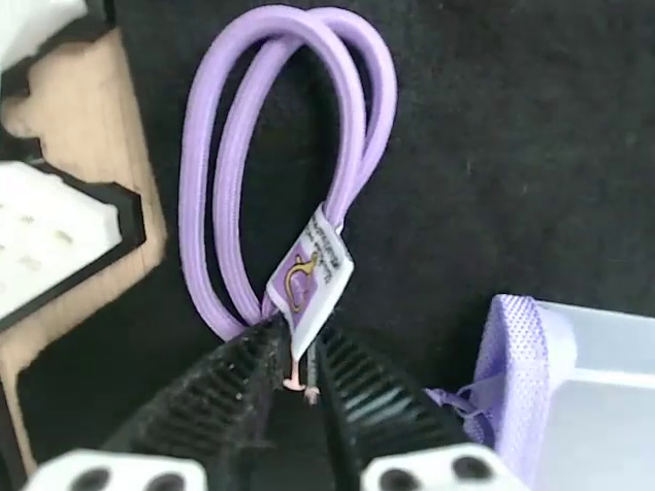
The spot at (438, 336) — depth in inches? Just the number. 5.5
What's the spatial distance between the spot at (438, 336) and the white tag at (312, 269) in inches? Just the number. 2.0
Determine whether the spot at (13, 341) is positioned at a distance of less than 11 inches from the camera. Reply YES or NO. YES.
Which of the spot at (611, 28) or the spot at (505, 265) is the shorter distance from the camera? spot at (611, 28)
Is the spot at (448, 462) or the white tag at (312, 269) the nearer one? spot at (448, 462)
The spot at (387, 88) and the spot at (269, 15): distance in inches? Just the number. 1.2
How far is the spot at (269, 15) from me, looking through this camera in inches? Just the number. 4.0
